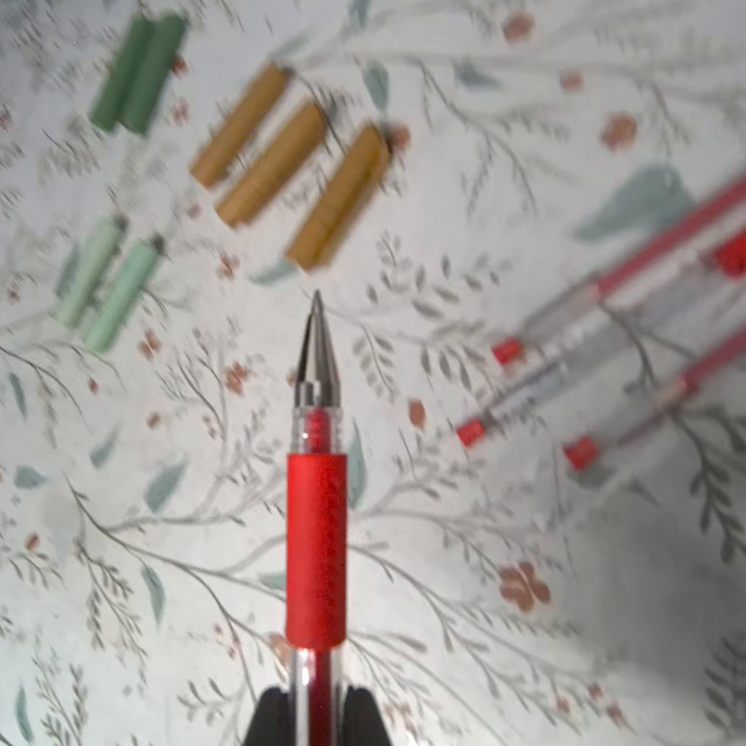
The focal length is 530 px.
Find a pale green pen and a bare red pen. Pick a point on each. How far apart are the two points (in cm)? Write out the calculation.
Pale green pen: at (146, 251), depth ≈ 25.9 cm
Bare red pen: at (318, 667), depth ≈ 8.3 cm
Gap across the image ≈ 14.3 cm
Depth gap = 25.9 - 8.3 = 17.6 cm
Distance = √(gap across the image² + depth gap²) = √(14.3² + 17.6²) = 22.7 cm
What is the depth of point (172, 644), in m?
0.223
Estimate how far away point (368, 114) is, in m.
0.214
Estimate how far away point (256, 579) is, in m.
0.208
